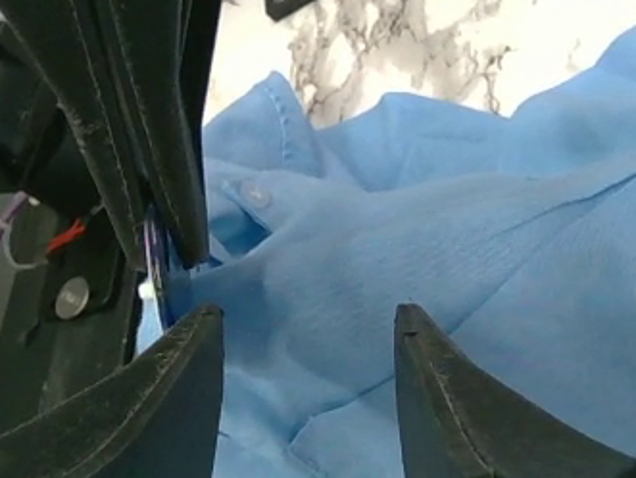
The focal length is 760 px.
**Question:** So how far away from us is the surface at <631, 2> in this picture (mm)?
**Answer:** 382 mm.

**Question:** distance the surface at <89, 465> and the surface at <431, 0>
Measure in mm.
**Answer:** 430 mm.

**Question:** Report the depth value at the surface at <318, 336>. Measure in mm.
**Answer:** 171 mm.

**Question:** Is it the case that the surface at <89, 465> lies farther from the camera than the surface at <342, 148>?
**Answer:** Nope.

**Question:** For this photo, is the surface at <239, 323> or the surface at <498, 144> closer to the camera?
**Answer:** The surface at <239, 323>.

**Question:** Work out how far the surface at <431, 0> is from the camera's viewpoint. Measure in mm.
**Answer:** 461 mm.

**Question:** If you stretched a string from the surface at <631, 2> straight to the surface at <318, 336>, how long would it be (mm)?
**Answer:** 302 mm.

